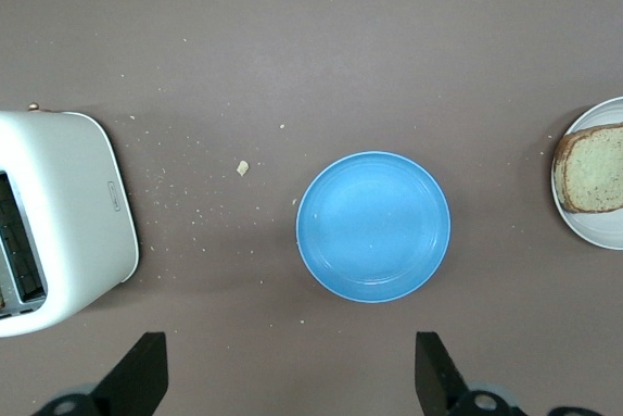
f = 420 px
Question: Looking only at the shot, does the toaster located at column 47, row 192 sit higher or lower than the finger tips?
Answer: higher

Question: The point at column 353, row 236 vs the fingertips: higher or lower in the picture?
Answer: higher

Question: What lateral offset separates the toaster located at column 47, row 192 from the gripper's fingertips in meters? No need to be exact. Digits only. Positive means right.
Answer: -0.25

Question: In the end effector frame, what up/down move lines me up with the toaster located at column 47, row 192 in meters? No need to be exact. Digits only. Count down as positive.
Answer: -0.03

